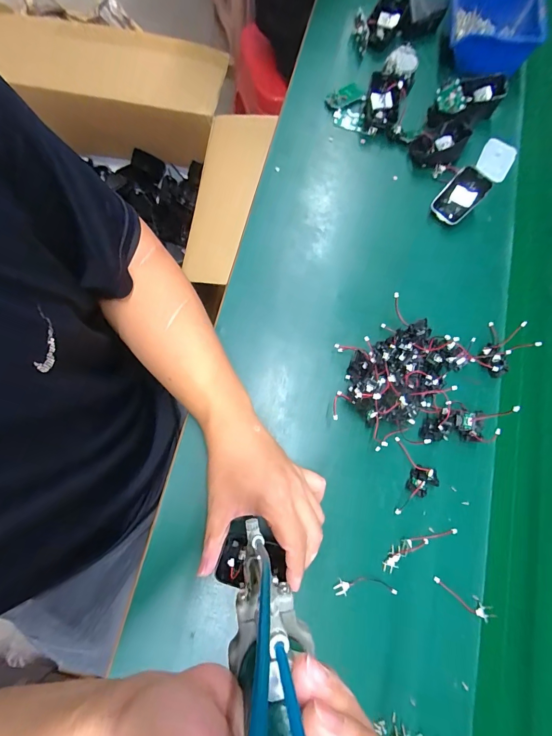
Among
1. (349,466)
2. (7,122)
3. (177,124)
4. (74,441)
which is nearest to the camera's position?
(7,122)

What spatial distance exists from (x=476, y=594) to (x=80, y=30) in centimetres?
112.5

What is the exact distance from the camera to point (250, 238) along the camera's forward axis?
44.8 cm

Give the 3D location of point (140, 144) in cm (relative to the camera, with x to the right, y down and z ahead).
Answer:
(-28.0, -46.3, 71.6)

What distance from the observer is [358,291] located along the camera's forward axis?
0.440 m

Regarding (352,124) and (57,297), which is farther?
(352,124)

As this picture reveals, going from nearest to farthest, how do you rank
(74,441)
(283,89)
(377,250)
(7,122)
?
(7,122) < (74,441) < (377,250) < (283,89)

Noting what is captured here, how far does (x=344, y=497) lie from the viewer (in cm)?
37.4

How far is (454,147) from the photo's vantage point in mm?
453

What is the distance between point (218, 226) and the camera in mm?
791

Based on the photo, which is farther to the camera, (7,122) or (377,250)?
(377,250)

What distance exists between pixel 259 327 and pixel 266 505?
21.0cm

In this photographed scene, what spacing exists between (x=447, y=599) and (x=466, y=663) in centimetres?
5.1

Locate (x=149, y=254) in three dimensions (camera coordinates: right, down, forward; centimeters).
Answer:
(-12.8, -11.5, 35.0)

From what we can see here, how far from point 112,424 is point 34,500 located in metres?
0.098

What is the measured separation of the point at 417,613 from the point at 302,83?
0.699 meters

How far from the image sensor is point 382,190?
18.35 inches

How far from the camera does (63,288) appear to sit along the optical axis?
0.266 metres

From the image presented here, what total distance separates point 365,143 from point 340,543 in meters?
0.518

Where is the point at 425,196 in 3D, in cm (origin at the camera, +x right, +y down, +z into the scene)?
(19.9, -22.9, 46.1)

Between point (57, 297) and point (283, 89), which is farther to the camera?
point (283, 89)

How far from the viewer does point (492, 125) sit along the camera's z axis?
0.491 m

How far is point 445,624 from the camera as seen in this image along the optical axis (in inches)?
13.41
